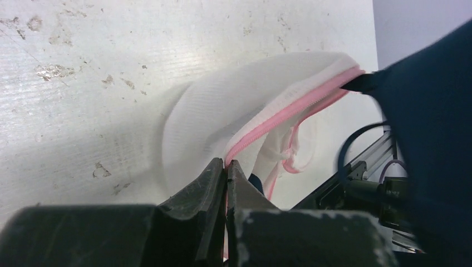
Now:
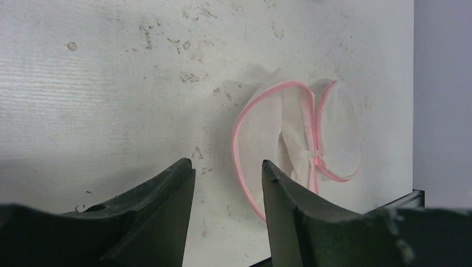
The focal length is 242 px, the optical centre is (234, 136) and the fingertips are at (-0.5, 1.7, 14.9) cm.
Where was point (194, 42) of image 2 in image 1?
[48, 16]
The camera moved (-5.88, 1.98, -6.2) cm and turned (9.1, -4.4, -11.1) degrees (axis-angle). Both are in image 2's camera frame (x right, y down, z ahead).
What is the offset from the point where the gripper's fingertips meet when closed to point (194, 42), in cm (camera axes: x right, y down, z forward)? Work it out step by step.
In image 1: (48, 16)
Lens distortion: small
With the camera's turn undone = (48, 16) rotated by (-9.1, 4.4, 11.1) degrees = (107, 38)
Shift in x = 107 - 194 = -87 px
Pixels from centre = 107 - 234 = -127 px
Depth = (focal length × move right - pixels from centre × move ahead) / shift = (242 × (-5.88) - (-127) × (-6.2)) / (-87) = (-1422.96 - 787.4) / (-87) = -2210.36 / (-87) = 25.4 cm
Right of the camera = (x - centre x) × depth / focal length = (194 - 234) × 25.4 / 242 = -4.2 cm
Down from the camera = (y - centre y) × depth / focal length = (42 - 136) × 25.4 / 242 = -9.9 cm
From the fingertips = (right, down, depth) - fingertips = (-4.2, -9.9, 25.4) - (-0.5, 1.7, 14.9) = (-3.7, -11.6, 10.5) cm
Would the fingertips close on that exact spot? no
